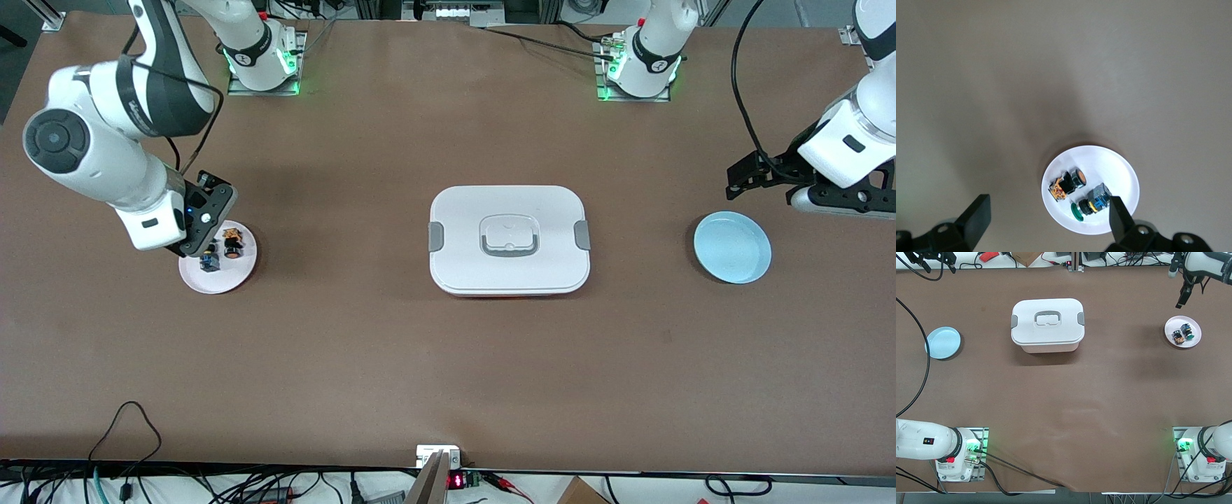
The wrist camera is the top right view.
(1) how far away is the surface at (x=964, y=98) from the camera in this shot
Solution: 0.393 m
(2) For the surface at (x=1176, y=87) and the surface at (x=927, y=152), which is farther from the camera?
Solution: the surface at (x=927, y=152)
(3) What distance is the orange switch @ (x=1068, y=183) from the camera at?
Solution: 0.371 m
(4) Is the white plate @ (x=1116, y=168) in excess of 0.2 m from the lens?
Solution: yes
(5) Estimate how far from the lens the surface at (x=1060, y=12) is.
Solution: 0.345 m
